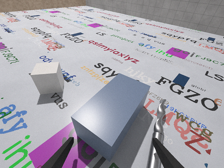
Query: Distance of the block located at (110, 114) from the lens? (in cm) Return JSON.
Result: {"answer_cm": 12.2}
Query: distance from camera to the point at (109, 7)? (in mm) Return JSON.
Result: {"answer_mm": 821}
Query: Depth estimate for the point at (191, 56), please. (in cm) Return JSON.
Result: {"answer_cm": 33.5}
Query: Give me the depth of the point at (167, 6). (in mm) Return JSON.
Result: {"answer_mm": 589}
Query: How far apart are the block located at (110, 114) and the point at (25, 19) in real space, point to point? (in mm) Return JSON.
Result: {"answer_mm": 676}
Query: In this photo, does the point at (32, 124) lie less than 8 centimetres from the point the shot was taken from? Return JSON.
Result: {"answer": false}
